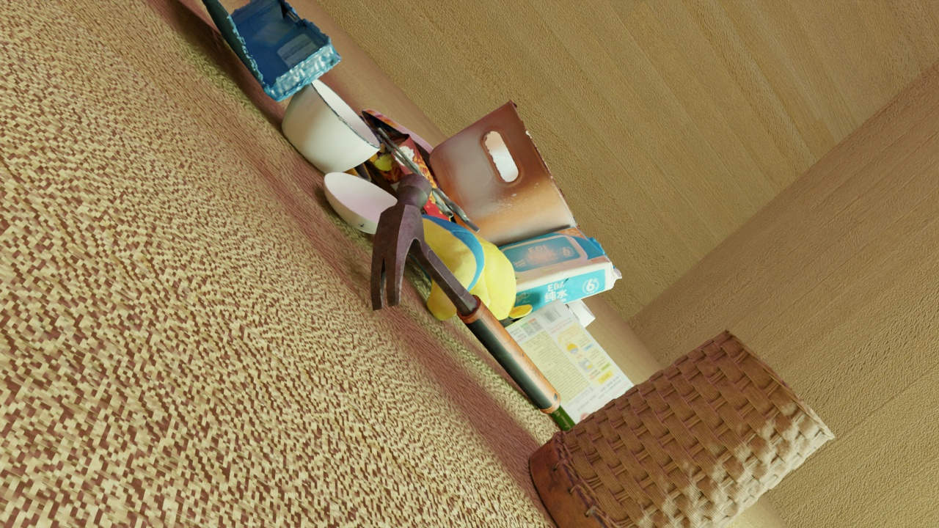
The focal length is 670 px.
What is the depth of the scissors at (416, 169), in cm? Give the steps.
Opposite edges: (374, 126), (473, 232)
Physical span parallel to the image plane ≈ 16.8 cm
Apparent span = sqrt((473 - 374)^2 + (232 - 126)^2) = 145 px
Distance from the camera = focal length * physical span / apparent span = 670 * 16.8 / 145 = 77.6 cm
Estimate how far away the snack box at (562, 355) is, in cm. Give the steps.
Opposite edges: (537, 309), (600, 408)
Physical span parallel to the image plane ≈ 14.7 cm
Apparent span = sqrt((600 - 537)^2 + (408 - 309)^2) = 117 px
Distance from the camera = focal length * physical span / apparent span = 670 * 14.7 / 117 = 84.2 cm
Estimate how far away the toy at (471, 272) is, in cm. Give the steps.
Opposite edges: (426, 306), (530, 306)
Physical span parallel to the image plane ≈ 12.4 cm
Apparent span = 530 - 426 = 104 px
Distance from the camera = focal length * physical span / apparent span = 670 * 12.4 / 104 = 79.9 cm
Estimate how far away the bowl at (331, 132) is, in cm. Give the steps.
Opposite edges: (292, 95), (361, 164)
Physical span parallel to the image plane ≈ 11.2 cm
Apparent span = sqrt((361 - 292)^2 + (164 - 95)^2) = 98 px
Distance from the camera = focal length * physical span / apparent span = 670 * 11.2 / 98 = 76.6 cm
